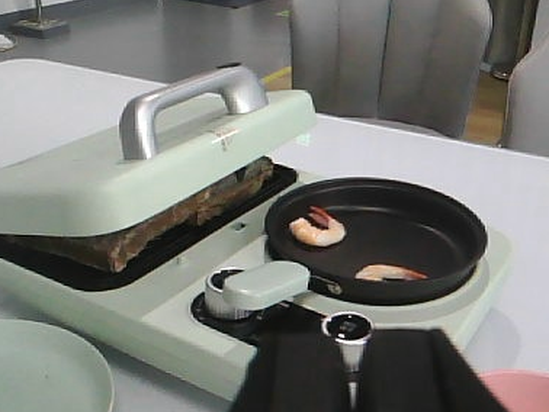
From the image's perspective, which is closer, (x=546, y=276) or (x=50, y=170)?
(x=50, y=170)

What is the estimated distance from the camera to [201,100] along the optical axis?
0.653 meters

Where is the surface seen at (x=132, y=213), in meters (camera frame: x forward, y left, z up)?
(0.448, 0.086, -0.005)

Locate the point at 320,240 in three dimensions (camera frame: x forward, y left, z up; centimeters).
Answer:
(54.0, -3.5, -2.6)

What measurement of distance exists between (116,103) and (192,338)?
2.065 feet

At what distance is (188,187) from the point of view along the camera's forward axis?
483mm

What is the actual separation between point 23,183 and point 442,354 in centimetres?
43.3

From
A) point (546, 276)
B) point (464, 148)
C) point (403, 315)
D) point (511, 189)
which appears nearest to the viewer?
point (403, 315)

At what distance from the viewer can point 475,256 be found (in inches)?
19.17

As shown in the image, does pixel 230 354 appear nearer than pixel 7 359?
Yes

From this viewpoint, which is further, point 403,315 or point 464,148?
point 464,148

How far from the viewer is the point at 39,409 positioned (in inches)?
18.01

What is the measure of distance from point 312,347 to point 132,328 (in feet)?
1.211

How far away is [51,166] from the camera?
0.514 metres

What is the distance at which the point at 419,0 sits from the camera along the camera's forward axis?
5.614 feet

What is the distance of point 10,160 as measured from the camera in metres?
0.820

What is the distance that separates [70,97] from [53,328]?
0.576 meters

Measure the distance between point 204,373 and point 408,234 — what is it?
0.688ft

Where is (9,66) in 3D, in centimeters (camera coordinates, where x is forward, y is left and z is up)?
(113.8, 40.3, 21.5)

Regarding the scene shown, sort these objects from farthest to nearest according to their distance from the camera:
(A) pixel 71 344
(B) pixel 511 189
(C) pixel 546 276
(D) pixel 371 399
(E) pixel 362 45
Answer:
1. (E) pixel 362 45
2. (B) pixel 511 189
3. (C) pixel 546 276
4. (A) pixel 71 344
5. (D) pixel 371 399

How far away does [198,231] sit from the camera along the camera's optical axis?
550 millimetres

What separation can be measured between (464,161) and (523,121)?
0.427 metres

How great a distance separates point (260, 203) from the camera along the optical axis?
1.982ft
